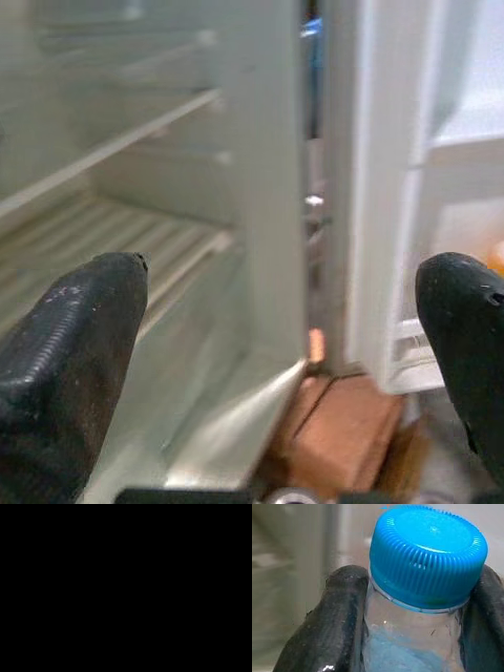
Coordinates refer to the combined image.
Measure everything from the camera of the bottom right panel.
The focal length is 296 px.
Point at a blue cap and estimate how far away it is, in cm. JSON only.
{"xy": [426, 553], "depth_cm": 6.9}
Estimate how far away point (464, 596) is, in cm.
7.7
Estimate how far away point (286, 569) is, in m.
0.532
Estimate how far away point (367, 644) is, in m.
0.087
